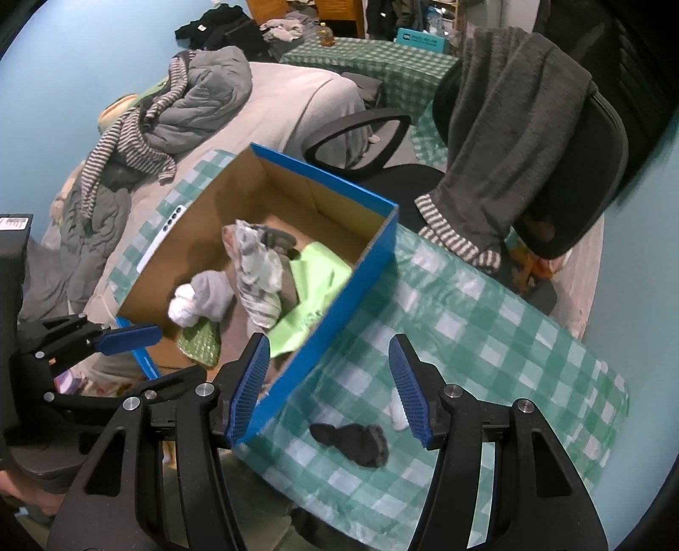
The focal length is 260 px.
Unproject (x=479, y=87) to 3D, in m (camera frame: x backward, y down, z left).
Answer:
(-0.362, -0.379, -0.305)

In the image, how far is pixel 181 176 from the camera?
88.0 centimetres

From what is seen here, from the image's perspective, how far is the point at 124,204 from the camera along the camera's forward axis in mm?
881

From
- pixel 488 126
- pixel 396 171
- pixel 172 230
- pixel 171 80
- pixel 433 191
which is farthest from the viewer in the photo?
pixel 171 80

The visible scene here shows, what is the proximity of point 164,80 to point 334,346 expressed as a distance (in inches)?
67.20

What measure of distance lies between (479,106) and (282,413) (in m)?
0.650

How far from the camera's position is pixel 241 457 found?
0.277 metres

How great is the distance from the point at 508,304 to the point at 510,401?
0.127m

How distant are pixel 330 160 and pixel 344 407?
1.097 metres

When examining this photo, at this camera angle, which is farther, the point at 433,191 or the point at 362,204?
the point at 433,191

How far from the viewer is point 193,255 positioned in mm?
342

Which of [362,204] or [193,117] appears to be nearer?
[362,204]

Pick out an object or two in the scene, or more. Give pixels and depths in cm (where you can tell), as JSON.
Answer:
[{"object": "small white sock", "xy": [398, 413]}, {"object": "dark sock", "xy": [352, 438], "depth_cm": 24.0}, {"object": "checked tablecloth", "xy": [488, 322], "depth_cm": 28.5}]

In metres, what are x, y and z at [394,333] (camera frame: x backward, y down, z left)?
(-0.305, 0.071, -0.079)

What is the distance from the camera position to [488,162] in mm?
445

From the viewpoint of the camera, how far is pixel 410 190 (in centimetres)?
62.9

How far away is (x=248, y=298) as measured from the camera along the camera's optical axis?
27.5cm

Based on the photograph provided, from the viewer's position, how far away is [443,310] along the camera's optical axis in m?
0.302
